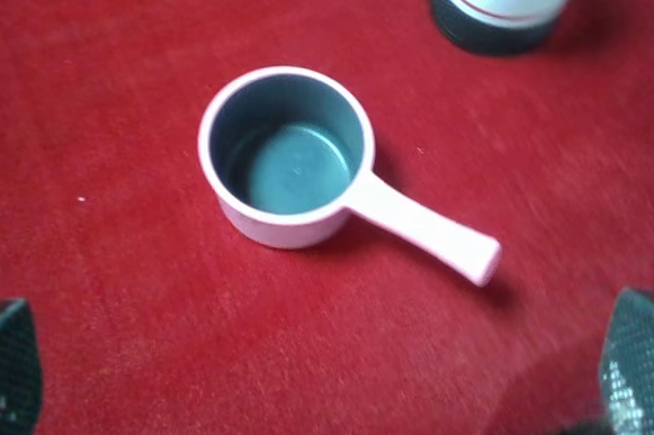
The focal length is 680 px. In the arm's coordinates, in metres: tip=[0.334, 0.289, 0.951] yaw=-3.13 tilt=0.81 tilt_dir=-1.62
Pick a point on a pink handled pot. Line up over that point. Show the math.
Pink handled pot: pixel (285, 162)
Going straight down, the gripper lands at: (276, 419)
Error right in the image ≈ 0.004 m
Error up in the image ≈ 0.140 m
Image right, in the arm's axes = (cos(yaw), sin(yaw)) = (cos(-3.13), sin(-3.13)) = (-1.000, -0.012)
Image up, in the arm's axes = (-sin(yaw), cos(yaw)) = (0.012, -1.000)
Move = error right * image right + error up * image up = 0.004 * (-1.000, -0.012) + 0.140 * (0.012, -1.000) = (-0.002, -0.140) m
New position = tip + move = (0.334, 0.289) + (-0.002, -0.140) = (0.332, 0.149) m
Distance to move = sqrt((-0.002)^2 + (-0.140)^2) = 0.140 m
Lined up before moving (within 0.02 m)? 0.140 >= 0.02, so no
